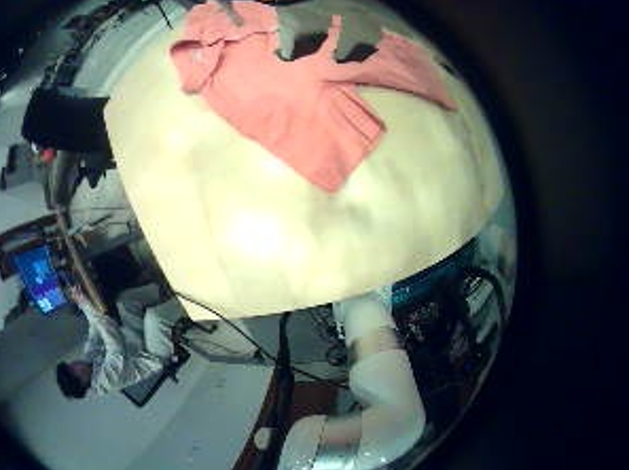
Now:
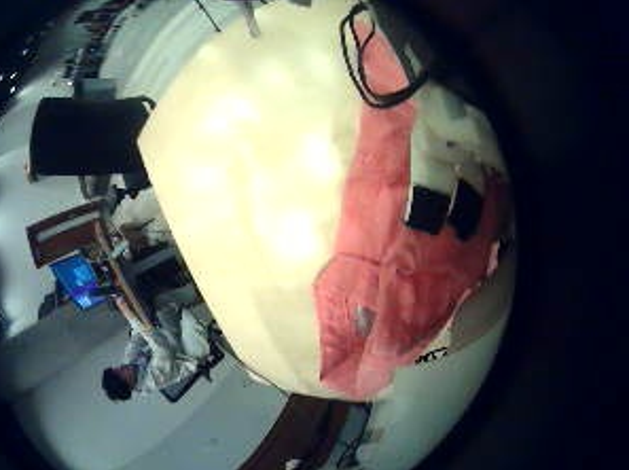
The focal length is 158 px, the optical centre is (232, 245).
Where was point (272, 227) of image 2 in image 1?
[171, 114]
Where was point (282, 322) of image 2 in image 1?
[187, 190]
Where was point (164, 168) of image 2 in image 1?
[116, 116]
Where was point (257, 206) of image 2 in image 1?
[163, 107]
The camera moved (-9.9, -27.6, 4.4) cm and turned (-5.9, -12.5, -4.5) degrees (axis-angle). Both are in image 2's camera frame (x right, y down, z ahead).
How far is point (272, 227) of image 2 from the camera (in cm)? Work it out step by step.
Match in image 1: (171, 114)
Lens distortion: too large to triangulate
Depth ~ 19.6 cm
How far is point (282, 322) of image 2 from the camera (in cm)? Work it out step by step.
Match in image 1: (187, 190)
Lens distortion: too large to triangulate
Depth ~ 24.8 cm
